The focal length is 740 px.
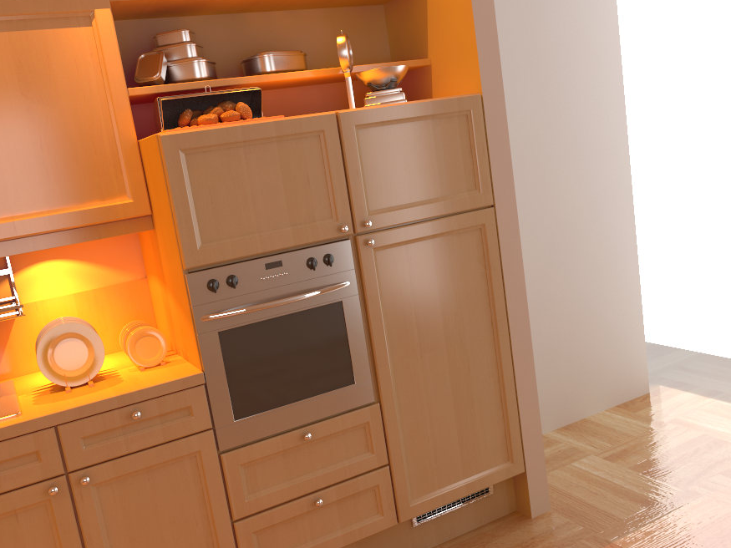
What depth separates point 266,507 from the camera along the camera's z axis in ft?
8.03

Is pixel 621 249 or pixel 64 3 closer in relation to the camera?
pixel 64 3

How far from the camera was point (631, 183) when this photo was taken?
3.95 m

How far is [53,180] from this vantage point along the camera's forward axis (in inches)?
91.1

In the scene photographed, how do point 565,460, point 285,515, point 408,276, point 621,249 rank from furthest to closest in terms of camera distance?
point 621,249, point 565,460, point 408,276, point 285,515

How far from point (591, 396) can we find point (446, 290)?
162 cm

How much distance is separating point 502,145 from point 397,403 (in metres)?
1.03

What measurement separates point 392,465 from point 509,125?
1.75 m

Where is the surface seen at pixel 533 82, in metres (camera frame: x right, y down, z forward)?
(0.81, -0.92, 3.59)

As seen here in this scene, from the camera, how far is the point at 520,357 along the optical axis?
9.55 ft

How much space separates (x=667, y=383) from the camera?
167 inches

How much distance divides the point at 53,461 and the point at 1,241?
0.70 meters

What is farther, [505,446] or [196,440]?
[505,446]

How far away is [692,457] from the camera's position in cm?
333

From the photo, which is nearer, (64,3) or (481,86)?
(64,3)

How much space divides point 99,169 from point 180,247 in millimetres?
407

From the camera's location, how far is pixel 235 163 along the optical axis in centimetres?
231

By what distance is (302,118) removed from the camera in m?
2.40

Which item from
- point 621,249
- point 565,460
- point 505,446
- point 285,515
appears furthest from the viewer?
point 621,249

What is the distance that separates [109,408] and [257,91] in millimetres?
1151

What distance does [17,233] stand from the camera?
89.2 inches

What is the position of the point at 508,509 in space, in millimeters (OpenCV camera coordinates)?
(590, 971, 3062)

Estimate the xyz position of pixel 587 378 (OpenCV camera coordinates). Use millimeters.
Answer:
(1169, 552, 3917)
